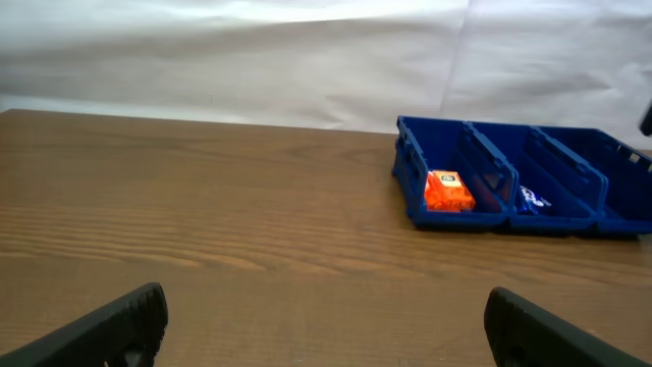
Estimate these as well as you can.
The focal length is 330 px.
Estimate the real-world distance between the white backdrop at 255,61 and the tray at 489,220.
A: 108mm B: 412mm C: 211mm D: 55mm
B

Estimate the real-world distance between the surface at 286,285 and the surface at 285,104.
A: 354mm B: 656mm
A

Estimate the real-world distance between the surface at 492,213 and the surface at 387,102.
A: 484mm B: 277mm
B

Estimate the real-world distance between the surface at 239,168 and the surface at 152,175.
A: 54mm B: 115mm
B

Estimate the distance between the camera and the white backdrop at 255,61.
A: 531mm B: 2367mm C: 1121mm
A

camera to the surface at 152,175 distance pls
A: 257mm B: 746mm C: 438mm
C

How far does the tray at 489,220 lie from the point of view of this shot?
A: 360mm B: 243mm
A

